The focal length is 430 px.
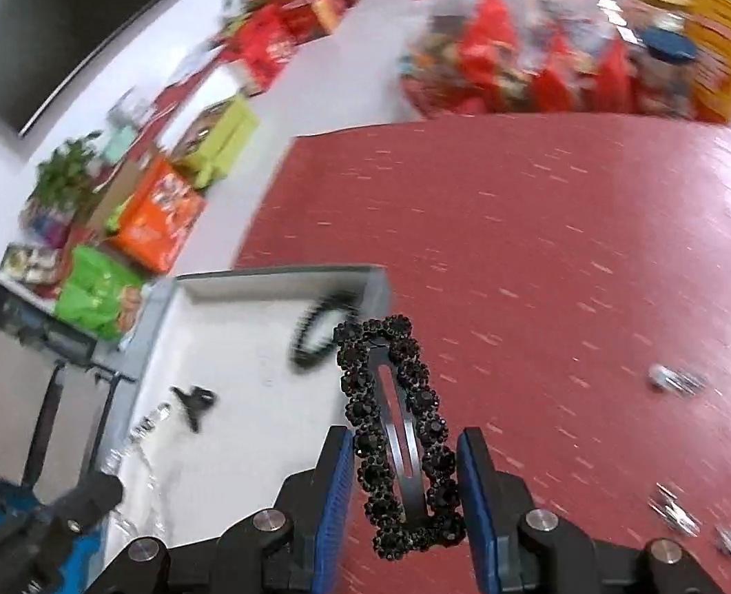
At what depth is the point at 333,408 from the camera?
0.281m

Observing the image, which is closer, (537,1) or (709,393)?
(709,393)

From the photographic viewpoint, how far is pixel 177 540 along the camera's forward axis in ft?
0.901

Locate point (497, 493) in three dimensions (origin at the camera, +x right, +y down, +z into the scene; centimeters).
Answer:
(2.7, 4.1, 7.8)

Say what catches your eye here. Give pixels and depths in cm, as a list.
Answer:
- black beaded hair clip (404, 437): 11.7 cm
- red counter (587, 251): 27.0 cm

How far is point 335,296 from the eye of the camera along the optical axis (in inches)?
12.45

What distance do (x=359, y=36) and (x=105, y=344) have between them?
72.55 inches

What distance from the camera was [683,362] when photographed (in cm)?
20.6

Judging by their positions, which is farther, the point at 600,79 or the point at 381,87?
the point at 381,87

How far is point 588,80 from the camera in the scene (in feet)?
1.583

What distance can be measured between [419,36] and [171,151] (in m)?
1.293

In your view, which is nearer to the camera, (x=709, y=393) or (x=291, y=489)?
(x=291, y=489)

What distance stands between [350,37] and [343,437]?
7.565 feet

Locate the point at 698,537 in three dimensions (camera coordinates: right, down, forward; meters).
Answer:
(0.184, 0.131, 0.152)

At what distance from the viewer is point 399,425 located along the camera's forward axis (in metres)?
0.120

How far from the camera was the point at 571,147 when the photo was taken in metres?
0.320

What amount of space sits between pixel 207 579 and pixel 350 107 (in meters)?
1.652

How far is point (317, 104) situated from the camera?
1.632 meters
